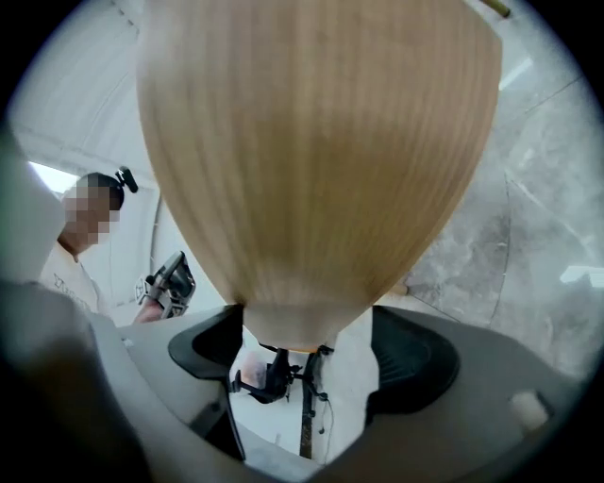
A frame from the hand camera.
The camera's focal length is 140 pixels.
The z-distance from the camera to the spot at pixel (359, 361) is 567 mm.
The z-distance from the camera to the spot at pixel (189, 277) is 334 mm.
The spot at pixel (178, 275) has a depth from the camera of 312 mm.
